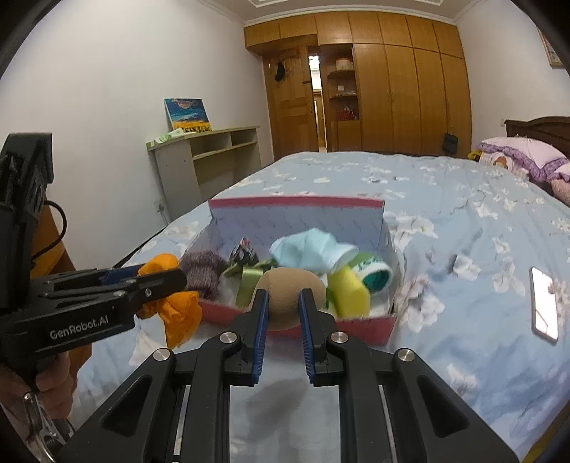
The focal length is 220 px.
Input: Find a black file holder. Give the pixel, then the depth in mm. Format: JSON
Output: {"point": null, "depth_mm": null}
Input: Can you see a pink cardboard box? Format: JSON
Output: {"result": true}
